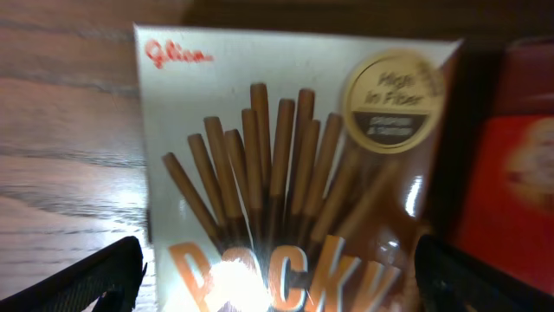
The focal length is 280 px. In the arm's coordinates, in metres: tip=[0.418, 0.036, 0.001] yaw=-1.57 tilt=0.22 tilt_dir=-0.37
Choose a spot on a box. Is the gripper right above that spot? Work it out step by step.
Box: pixel (293, 117)
Going straight down, the gripper lands at: (273, 257)
Offset right in the picture ≈ 0.004 m
Offset up in the picture ≈ 0.049 m
Picture right, in the arm's axes = (cos(yaw), sin(yaw)) = (cos(-1.57), sin(-1.57)) = (0.001, -1.000)
Picture up, in the arm's axes = (-sin(yaw), cos(yaw)) = (1.000, 0.001)
Move = offset right × picture right + offset up × picture up = 0.004 × (0.001, -1.000) + 0.049 × (1.000, 0.001) = (0.049, -0.004) m
New position = tip + move = (0.418, 0.036) + (0.049, -0.004) = (0.467, 0.032) m
Distance to move = √(0.049² + (-0.004)²) = 0.049 m
Lined up (within 0.02 m)? 0.049 ≥ 0.02, so no
